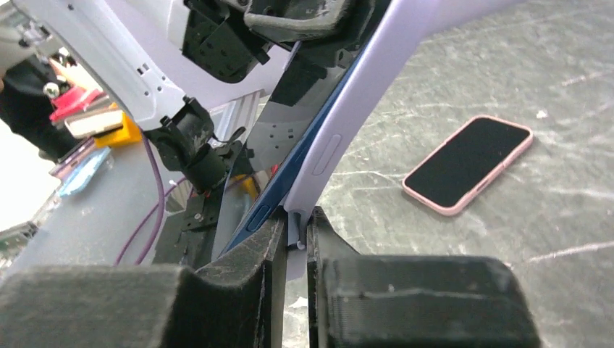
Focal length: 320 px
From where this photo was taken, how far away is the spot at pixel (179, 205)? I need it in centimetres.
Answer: 52.8 centimetres
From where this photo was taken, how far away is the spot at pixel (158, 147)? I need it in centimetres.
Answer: 43.5 centimetres
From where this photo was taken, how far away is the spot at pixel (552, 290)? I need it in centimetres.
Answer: 25.3 centimetres
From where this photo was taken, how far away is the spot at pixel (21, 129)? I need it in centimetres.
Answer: 134.7 centimetres
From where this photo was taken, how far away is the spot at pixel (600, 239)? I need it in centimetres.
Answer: 26.6 centimetres
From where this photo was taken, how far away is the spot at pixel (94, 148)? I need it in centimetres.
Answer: 82.6 centimetres
